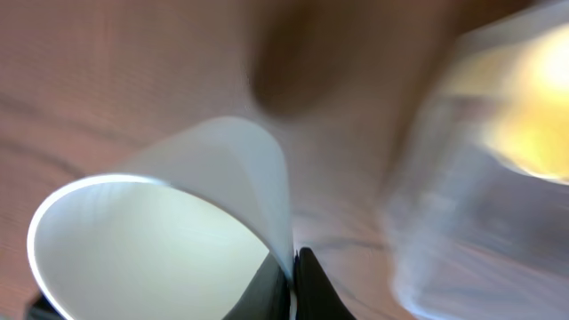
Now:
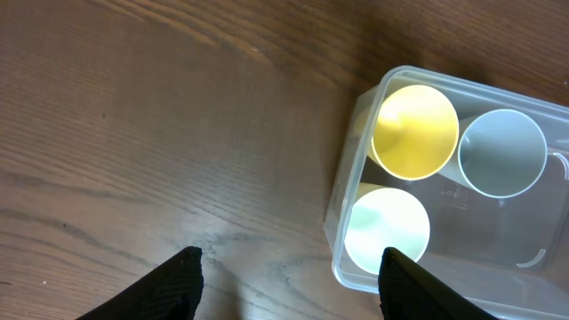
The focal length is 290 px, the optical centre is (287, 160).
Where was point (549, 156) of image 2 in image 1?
out of view
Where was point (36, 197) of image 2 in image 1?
[32, 135]
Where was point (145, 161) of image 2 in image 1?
[155, 103]
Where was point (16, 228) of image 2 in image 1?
[14, 167]
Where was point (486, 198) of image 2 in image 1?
out of view
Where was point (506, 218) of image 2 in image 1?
out of view
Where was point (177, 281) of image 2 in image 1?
on the gripper
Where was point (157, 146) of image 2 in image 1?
[170, 84]
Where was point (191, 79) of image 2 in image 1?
out of view
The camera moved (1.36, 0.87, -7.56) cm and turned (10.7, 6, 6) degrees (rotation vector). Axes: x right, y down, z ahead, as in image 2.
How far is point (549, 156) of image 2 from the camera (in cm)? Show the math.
Match in image 1: out of view, so can't triangulate
Depth ~ 34.4 cm
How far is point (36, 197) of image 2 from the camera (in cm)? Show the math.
Match in image 1: (32, 135)
Lens distortion: small
Corrected for the turn = (32, 135) rotated by (-10.7, -6, -6) degrees = (-29, 221)
Parallax in x = -29 - 36 = -65 px
Pixels from centre = -29 - 287 = -316 px
Depth = (focal length * move right - pixels from centre * move ahead) / parallax = (290 * 1.36 - (-316) * (-7.56)) / (-65) = (394.4 - 2388.96) / (-65) = -1994.56 / (-65) = 30.7 cm
